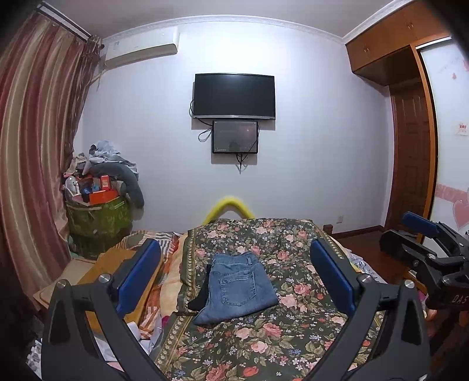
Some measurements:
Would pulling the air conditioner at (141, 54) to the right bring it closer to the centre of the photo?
yes
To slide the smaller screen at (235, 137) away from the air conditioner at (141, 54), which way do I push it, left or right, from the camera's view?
right
